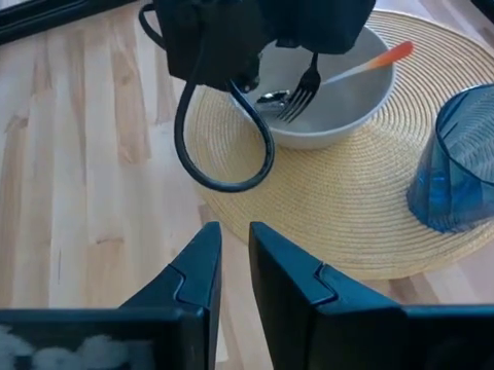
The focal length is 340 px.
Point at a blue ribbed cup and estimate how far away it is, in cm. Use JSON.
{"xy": [485, 154], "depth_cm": 28.3}
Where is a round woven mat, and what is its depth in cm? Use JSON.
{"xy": [294, 215], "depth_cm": 34.3}
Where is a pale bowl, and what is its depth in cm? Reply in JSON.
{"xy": [341, 98], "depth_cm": 39.7}
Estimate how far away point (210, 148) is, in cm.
40.2
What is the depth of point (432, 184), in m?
0.262
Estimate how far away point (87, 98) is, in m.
0.487
